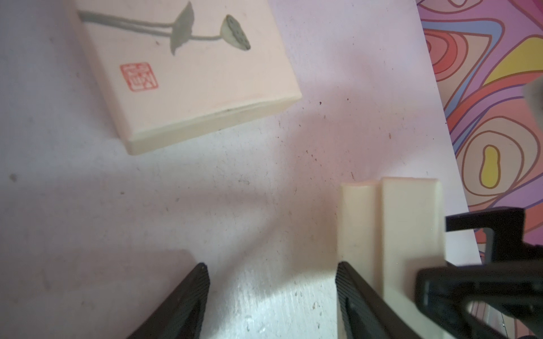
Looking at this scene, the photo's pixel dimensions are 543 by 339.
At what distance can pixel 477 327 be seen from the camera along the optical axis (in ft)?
0.23

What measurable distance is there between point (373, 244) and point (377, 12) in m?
0.36

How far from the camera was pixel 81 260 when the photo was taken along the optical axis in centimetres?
7.5

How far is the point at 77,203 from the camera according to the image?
7.7cm

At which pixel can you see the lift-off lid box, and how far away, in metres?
(396, 223), 0.085 metres

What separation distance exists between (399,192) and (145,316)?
0.12 m

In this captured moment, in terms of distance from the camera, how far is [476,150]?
453 millimetres

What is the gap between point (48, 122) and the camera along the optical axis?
0.248 feet

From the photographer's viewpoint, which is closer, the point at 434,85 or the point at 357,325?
the point at 357,325

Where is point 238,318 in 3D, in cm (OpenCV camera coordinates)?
(-1.9, 8.0, 10.7)

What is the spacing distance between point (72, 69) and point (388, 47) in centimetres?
38.1

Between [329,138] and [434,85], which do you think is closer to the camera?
[329,138]

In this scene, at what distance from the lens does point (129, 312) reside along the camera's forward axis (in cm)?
8.1

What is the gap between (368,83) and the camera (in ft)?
0.80

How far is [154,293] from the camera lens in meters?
0.09

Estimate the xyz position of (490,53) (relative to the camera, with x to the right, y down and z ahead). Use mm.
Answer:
(476, -232, 412)

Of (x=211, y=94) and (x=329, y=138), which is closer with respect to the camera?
(x=211, y=94)

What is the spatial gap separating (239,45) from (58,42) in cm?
7.6
